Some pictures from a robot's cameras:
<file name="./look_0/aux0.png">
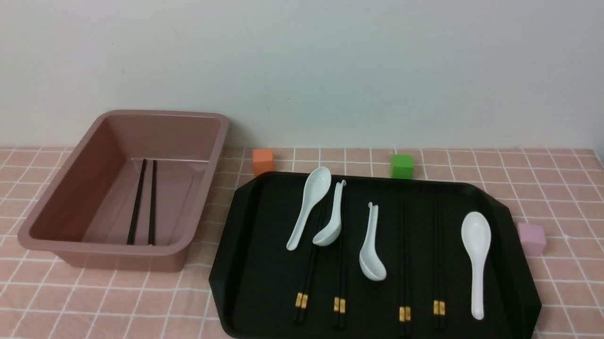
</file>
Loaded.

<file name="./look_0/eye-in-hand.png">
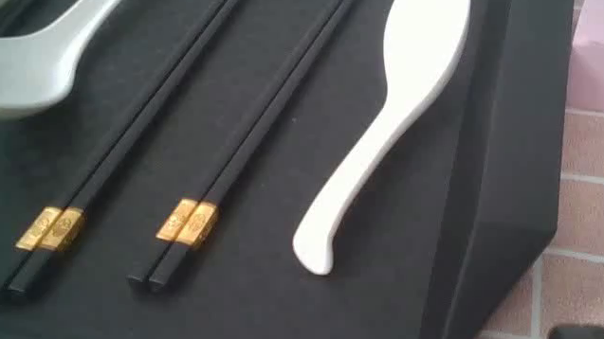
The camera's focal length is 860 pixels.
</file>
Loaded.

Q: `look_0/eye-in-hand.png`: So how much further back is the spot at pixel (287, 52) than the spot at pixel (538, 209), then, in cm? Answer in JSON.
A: {"estimate_cm": 13.4}
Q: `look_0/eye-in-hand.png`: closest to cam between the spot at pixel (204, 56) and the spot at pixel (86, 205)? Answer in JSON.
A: {"estimate": "spot at pixel (86, 205)"}
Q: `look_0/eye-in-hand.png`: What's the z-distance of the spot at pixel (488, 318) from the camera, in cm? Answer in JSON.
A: {"estimate_cm": 26.6}
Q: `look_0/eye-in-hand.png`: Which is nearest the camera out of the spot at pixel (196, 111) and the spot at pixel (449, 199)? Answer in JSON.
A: {"estimate": "spot at pixel (449, 199)"}
